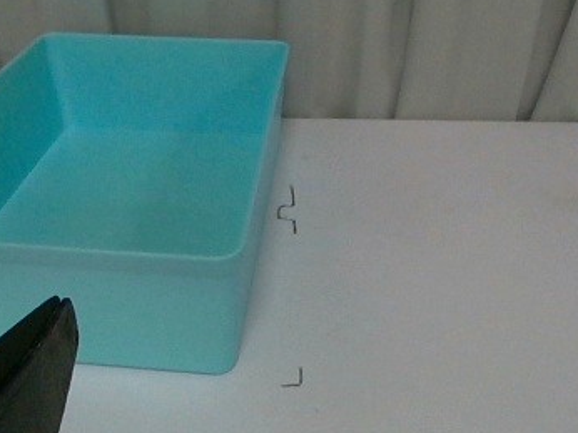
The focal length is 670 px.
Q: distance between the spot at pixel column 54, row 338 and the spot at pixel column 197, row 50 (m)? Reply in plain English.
The 3D distance between the spot at pixel column 54, row 338 and the spot at pixel column 197, row 50 comes to 0.505 m.
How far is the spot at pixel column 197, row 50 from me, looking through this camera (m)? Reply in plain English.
Along the camera's viewing axis, the spot at pixel column 197, row 50 is 0.569 m out.
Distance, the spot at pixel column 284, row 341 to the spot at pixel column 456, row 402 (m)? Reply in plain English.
The real-world distance between the spot at pixel column 284, row 341 and the spot at pixel column 456, row 402 is approximately 0.112 m.
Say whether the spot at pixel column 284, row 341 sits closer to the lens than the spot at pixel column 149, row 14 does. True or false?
True
